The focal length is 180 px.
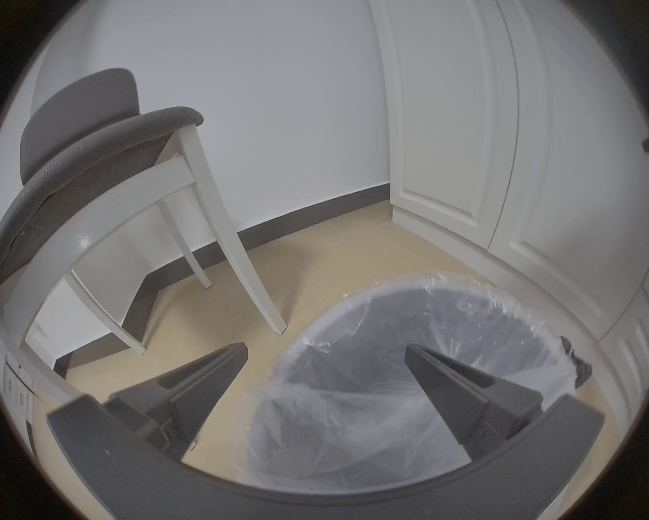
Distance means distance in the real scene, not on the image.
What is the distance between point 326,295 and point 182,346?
0.44m

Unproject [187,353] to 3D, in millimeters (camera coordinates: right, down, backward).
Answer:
(-364, 249, -356)

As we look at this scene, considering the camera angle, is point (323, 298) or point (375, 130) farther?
point (375, 130)

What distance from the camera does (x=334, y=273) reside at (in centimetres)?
52.0

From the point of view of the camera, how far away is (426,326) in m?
0.14

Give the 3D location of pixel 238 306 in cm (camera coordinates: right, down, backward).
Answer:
(-25.0, 13.4, -47.2)

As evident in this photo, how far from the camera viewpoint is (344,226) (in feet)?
2.41

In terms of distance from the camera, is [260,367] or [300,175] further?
[300,175]

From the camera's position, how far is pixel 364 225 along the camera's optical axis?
718mm

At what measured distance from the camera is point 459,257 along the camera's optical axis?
0.46m

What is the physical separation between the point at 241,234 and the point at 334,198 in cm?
43.1

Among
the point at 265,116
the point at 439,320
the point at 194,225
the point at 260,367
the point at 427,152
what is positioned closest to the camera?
the point at 439,320

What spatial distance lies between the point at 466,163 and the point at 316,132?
52.6cm

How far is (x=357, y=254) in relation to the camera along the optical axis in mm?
574

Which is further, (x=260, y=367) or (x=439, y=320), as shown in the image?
(x=260, y=367)

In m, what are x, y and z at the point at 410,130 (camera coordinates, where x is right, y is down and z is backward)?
(0.259, -0.389, -0.416)

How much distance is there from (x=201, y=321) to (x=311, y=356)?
501 mm

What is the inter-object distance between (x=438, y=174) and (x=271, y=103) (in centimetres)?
59.0

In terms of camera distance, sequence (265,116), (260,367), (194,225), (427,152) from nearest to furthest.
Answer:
(260,367) → (427,152) → (265,116) → (194,225)

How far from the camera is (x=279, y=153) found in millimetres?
569

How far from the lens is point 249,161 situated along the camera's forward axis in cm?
54.0

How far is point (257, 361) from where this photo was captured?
0.34 m

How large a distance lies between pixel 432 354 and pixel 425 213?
1.830ft
